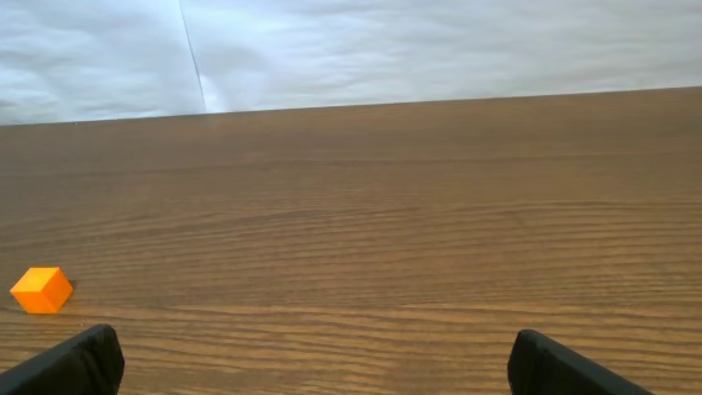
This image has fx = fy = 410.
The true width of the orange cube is 0.040 m.
